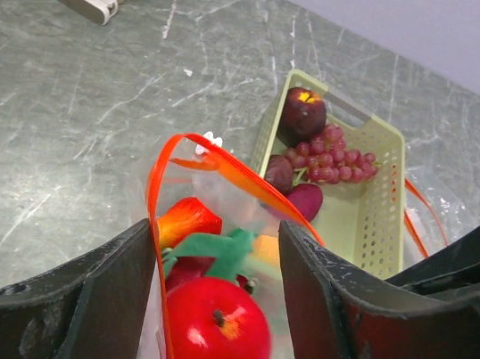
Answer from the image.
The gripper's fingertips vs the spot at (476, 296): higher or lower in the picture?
higher
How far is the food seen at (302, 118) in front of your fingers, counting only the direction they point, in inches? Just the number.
11.3
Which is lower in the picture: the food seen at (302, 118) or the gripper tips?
the gripper tips
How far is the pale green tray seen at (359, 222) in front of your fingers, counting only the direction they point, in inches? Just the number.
8.5
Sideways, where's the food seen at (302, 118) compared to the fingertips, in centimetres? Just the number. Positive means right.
+8.8
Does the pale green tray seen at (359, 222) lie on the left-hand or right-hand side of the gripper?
right
